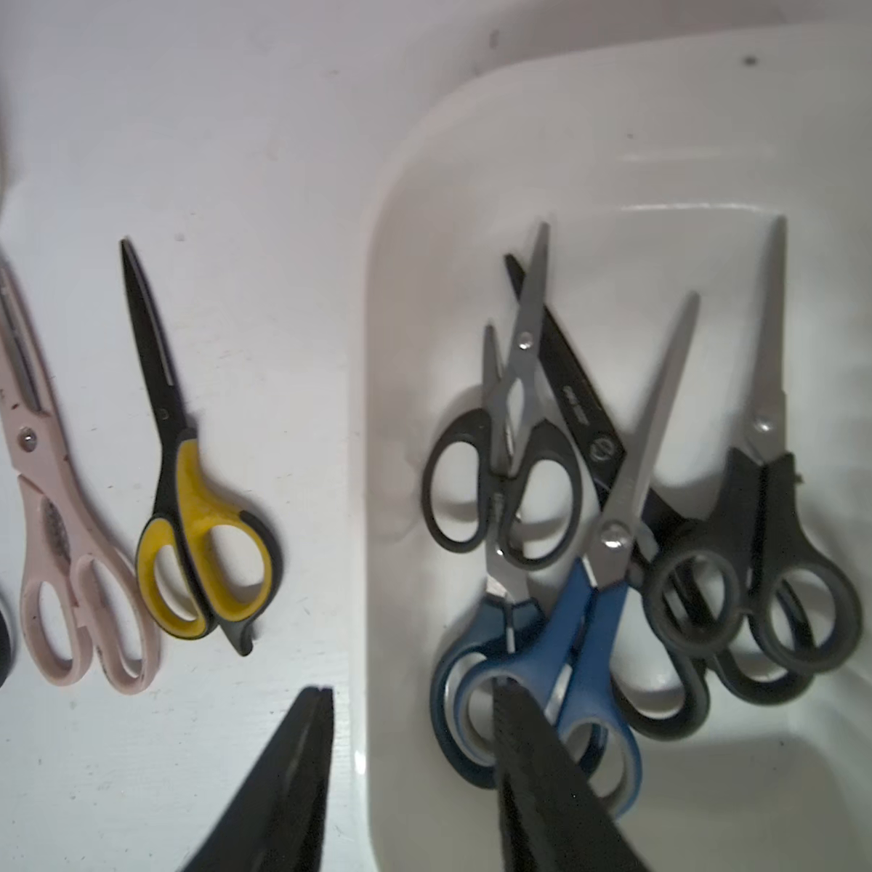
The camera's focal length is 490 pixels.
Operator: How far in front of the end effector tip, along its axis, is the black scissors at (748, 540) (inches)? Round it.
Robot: Roughly 3 inches ahead of the tips.
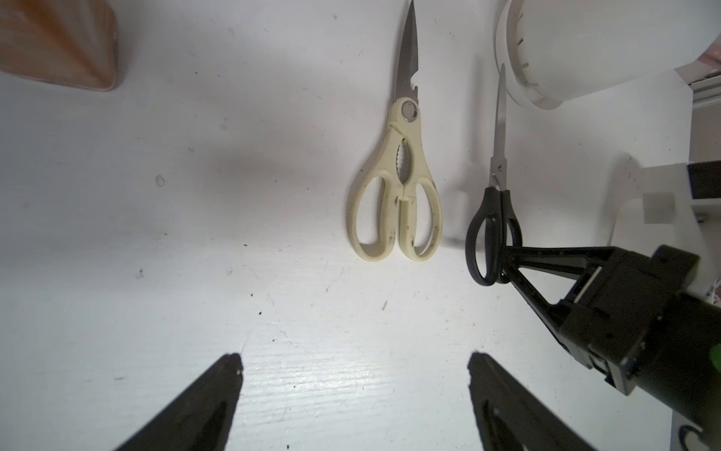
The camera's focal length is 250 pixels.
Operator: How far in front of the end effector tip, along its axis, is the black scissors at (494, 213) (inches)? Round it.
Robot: Roughly 4 inches ahead of the tips.
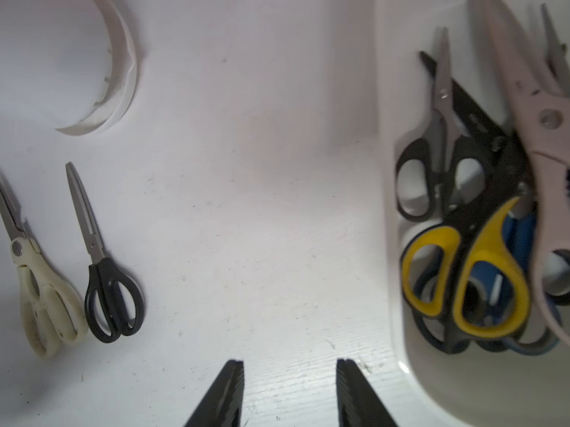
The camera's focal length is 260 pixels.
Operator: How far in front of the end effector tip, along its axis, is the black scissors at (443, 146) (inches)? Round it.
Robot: Roughly 4 inches ahead of the tips.
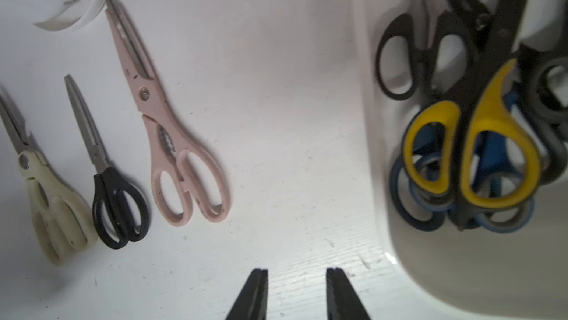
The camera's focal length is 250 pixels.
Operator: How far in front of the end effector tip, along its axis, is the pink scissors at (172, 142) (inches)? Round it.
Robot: Roughly 5 inches ahead of the tips.
